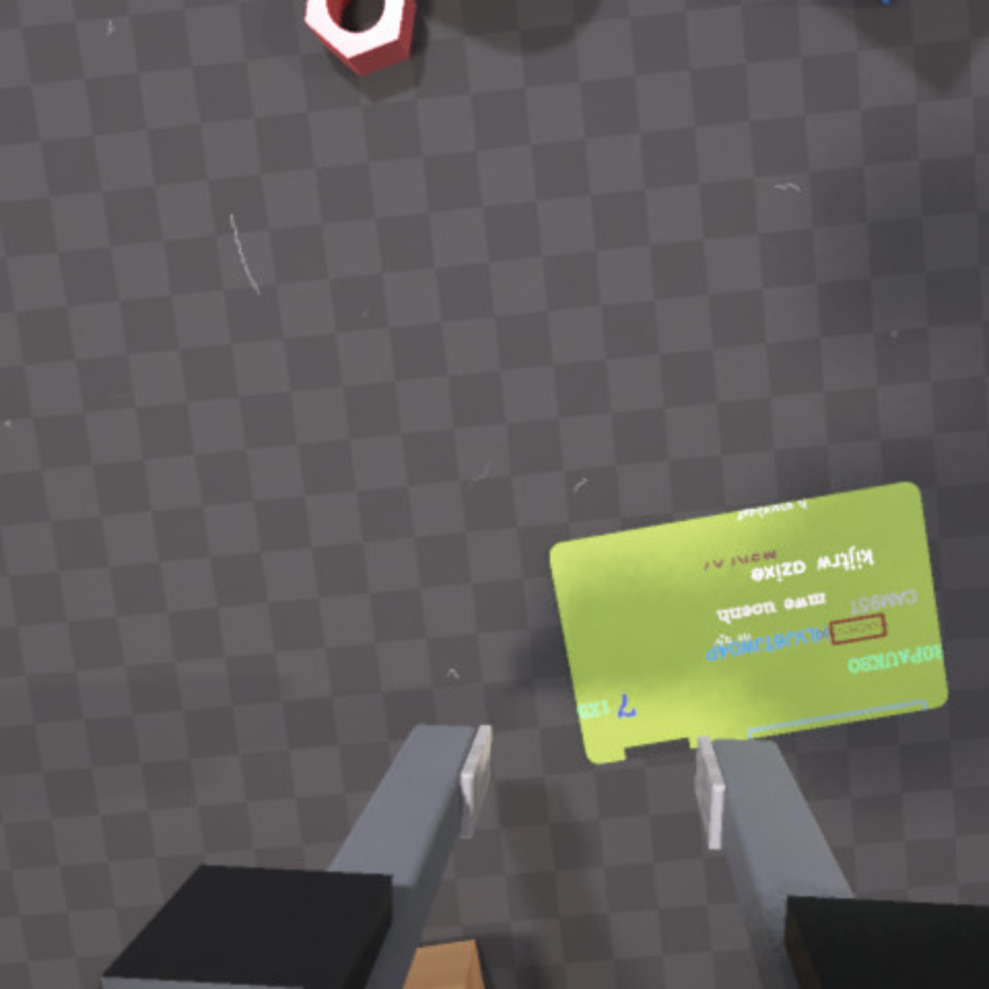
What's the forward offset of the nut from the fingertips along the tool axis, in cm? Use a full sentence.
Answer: The along-axis distance from the fingertips to the nut works out to 2.7 cm.
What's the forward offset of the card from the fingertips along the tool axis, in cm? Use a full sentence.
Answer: The along-axis distance from the fingertips to the card works out to 3.9 cm.
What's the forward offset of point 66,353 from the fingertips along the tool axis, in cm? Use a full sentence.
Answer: The along-axis distance from the fingertips to point 66,353 works out to 3.6 cm.
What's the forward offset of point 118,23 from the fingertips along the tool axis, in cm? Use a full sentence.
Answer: The along-axis distance from the fingertips to point 118,23 works out to 3.6 cm.
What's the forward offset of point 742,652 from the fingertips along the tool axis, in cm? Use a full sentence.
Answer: The along-axis distance from the fingertips to point 742,652 works out to 3.9 cm.
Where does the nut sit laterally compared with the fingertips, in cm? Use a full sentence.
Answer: The left/right gap between the gripper fingers and the nut measures 4.7 cm left.
